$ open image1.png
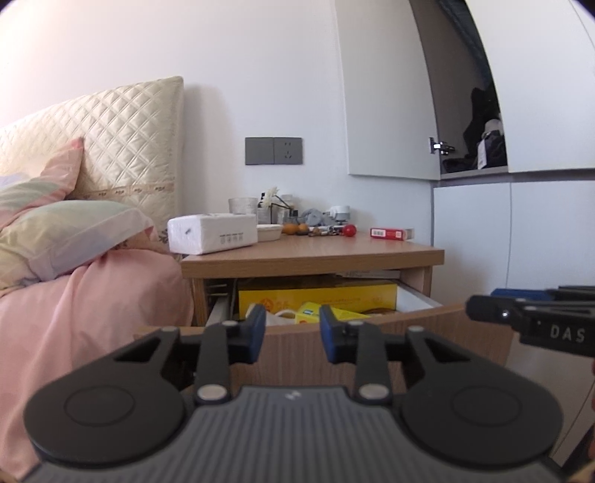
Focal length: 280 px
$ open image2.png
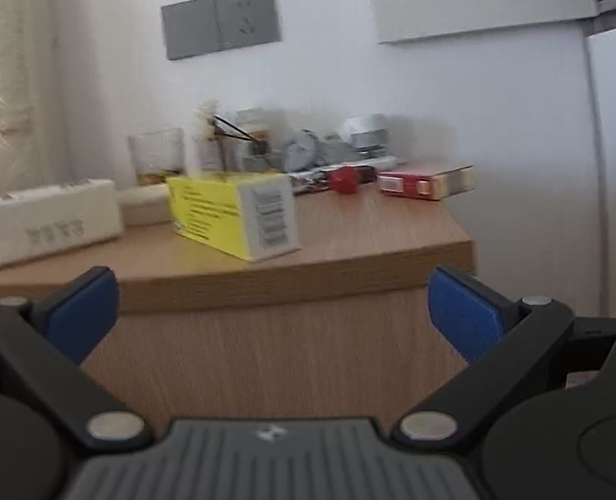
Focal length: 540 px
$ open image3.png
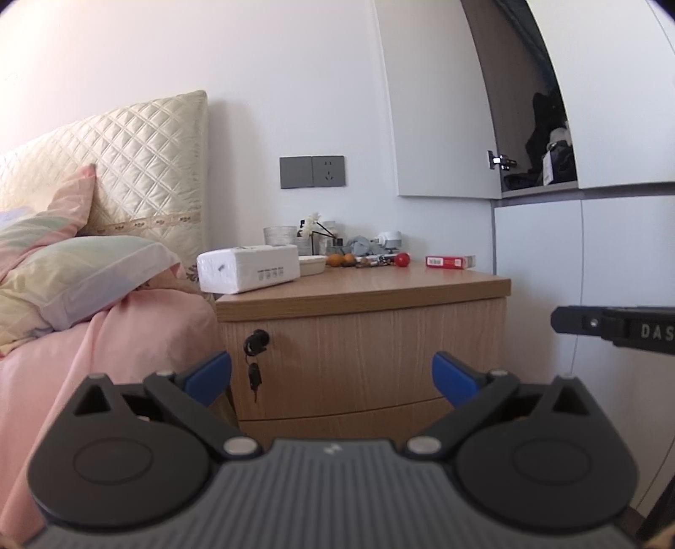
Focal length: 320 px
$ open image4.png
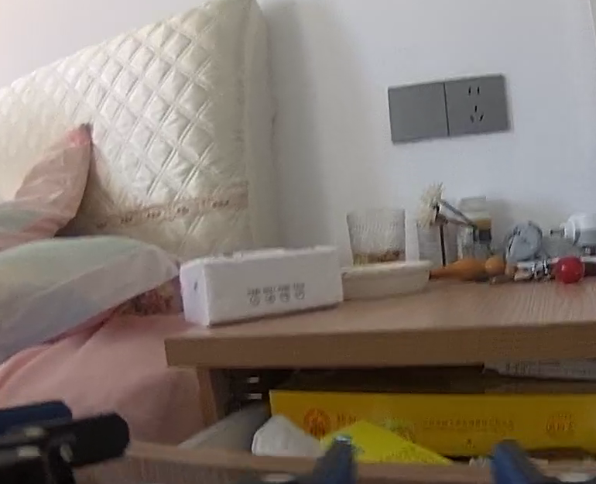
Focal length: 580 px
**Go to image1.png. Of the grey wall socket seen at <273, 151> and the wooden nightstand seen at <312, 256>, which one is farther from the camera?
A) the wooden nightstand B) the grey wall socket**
B

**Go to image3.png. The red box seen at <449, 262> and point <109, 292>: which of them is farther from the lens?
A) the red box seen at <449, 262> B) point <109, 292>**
A

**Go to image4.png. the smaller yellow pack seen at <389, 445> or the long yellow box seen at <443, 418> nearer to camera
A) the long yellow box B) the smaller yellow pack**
B

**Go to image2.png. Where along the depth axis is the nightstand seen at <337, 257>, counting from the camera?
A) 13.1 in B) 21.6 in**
A

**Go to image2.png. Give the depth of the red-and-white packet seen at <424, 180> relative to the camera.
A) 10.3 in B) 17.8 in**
B

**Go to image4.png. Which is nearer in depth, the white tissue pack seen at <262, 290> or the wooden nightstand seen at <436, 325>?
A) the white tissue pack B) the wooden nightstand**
B

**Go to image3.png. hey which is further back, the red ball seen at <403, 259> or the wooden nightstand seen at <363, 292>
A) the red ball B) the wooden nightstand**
A

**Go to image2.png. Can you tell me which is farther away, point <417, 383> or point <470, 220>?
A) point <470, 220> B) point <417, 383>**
A

